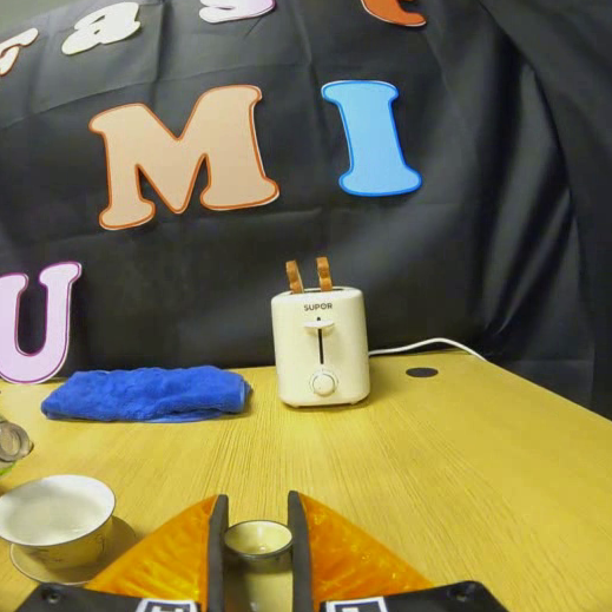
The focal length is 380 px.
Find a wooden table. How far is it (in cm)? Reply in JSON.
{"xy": [505, 468], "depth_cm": 27.0}
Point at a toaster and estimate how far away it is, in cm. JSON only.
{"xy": [321, 347], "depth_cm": 49.8}
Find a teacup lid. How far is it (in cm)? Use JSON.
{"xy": [257, 541], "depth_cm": 11.1}
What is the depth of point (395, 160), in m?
0.672
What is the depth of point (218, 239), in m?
0.762
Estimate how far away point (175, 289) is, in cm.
80.0
